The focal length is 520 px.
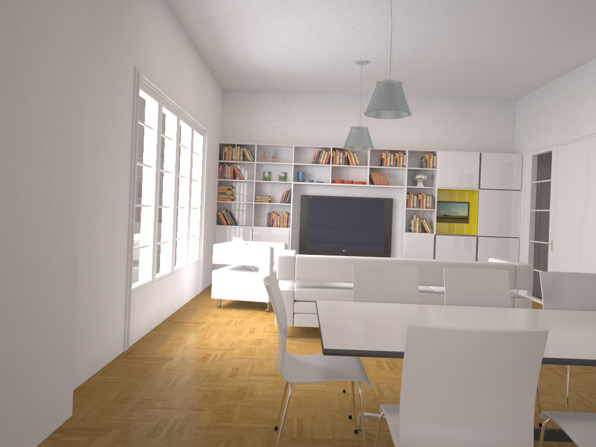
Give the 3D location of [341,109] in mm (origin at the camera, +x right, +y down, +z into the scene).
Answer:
(807, -1891, 9475)

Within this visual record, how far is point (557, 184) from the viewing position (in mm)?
7778

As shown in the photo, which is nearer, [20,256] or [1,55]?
[1,55]

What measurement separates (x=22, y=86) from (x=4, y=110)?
0.66 feet

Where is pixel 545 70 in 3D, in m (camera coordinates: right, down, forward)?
(3.59, -2.07, 7.50)

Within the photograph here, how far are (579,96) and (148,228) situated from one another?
6093 millimetres

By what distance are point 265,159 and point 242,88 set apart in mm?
1338

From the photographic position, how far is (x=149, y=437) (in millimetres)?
2885

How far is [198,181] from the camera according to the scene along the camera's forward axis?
7762 millimetres

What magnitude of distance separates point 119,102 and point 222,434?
2731mm

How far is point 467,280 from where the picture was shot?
377cm

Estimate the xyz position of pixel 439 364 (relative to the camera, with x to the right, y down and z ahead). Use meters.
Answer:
(0.48, 0.52, 1.76)

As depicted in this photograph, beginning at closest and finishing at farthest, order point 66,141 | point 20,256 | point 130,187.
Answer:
point 20,256 < point 66,141 < point 130,187

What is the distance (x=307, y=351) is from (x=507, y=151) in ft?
21.1

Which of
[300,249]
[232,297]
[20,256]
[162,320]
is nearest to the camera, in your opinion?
[20,256]

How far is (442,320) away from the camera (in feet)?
9.37

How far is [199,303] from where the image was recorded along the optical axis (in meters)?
7.05

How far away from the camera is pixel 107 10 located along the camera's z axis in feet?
12.9

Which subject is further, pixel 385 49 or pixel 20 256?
pixel 385 49

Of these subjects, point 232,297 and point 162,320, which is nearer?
point 162,320

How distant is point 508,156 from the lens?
29.7ft

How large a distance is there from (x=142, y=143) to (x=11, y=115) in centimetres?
266

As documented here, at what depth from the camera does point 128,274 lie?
4.57 meters
